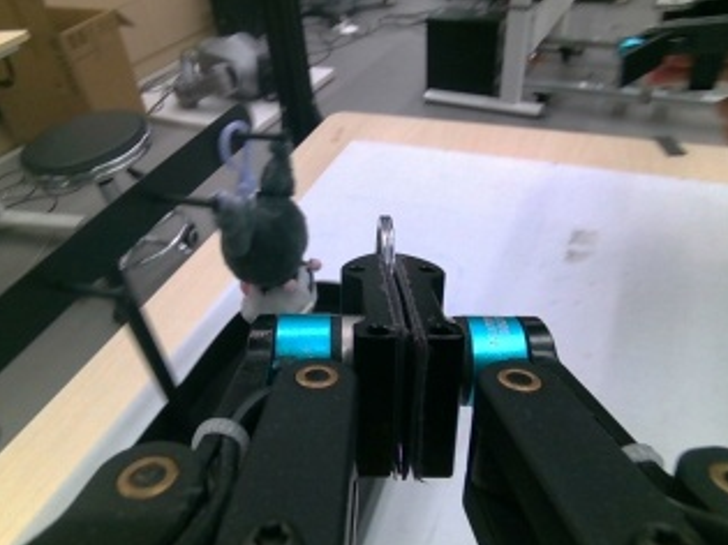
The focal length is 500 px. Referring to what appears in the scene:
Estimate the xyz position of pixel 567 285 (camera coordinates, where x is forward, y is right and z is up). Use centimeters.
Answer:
(44.0, 17.5, -1.1)

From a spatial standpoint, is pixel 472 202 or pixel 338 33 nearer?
pixel 472 202

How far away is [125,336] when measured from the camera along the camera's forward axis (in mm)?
451

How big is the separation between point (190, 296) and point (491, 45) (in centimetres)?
190.7

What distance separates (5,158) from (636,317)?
2.592 metres

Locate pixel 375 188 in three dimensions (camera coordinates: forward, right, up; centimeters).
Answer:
(57.9, 1.3, 9.7)

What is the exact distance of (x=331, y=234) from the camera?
519 mm

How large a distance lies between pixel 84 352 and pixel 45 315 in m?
1.273

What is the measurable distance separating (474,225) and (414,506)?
0.958ft

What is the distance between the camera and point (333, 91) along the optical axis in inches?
96.40

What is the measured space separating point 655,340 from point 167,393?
0.356 meters

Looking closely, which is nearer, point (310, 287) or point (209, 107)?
point (310, 287)

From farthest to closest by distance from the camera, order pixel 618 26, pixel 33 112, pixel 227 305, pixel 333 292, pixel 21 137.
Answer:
pixel 618 26, pixel 21 137, pixel 33 112, pixel 227 305, pixel 333 292

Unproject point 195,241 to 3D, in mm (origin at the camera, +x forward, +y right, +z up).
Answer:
(1573, -538, 100)

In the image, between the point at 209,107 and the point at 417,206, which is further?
the point at 209,107

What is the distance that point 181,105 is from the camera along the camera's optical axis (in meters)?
2.376

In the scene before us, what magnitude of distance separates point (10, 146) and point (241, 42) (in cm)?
114.7

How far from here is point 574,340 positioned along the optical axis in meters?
0.396

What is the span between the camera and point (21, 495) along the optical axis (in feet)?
1.128

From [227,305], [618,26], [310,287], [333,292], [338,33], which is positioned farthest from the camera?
[338,33]

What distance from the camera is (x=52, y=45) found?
5.633 feet

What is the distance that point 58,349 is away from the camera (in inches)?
51.64

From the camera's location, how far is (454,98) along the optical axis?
2.195 m
